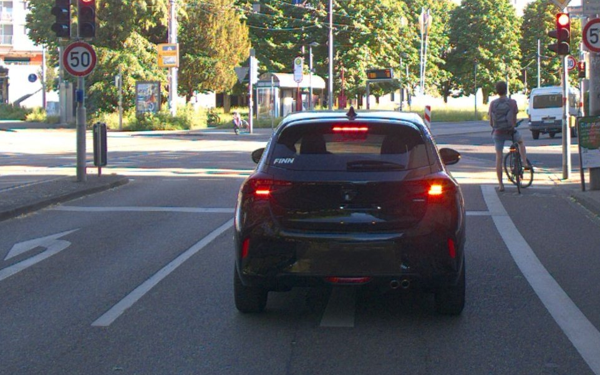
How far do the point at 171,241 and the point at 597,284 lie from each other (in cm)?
486

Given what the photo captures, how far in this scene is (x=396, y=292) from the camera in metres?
7.51

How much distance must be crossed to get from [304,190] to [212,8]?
57.4 m

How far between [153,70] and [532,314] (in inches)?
2210

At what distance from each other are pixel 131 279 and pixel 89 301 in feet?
3.05

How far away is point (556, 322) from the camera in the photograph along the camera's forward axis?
23.5 feet

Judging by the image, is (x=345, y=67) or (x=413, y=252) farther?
(x=345, y=67)

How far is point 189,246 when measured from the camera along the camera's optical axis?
1095 centimetres

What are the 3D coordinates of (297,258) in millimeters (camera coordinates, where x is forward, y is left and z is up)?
(6953, 12, -454)

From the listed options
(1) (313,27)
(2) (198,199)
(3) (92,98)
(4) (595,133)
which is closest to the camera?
(2) (198,199)

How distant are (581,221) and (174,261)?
5777 mm

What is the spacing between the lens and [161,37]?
6442cm

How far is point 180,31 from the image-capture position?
62.8 metres

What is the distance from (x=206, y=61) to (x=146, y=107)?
7.13 meters

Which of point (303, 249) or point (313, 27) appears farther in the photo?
point (313, 27)

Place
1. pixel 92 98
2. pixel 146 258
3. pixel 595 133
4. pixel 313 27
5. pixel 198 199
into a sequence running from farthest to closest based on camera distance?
pixel 313 27, pixel 92 98, pixel 595 133, pixel 198 199, pixel 146 258

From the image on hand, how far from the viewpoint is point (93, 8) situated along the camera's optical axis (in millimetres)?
58168

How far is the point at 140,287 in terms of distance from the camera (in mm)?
8505

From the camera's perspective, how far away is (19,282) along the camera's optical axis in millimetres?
8716

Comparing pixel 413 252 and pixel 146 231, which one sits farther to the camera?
pixel 146 231

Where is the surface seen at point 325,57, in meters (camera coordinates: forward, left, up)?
(77.57, -1.93, 9.62)

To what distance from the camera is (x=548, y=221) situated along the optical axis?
43.0 feet

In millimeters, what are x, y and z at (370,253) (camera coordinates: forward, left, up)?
(6917, -485, -425)
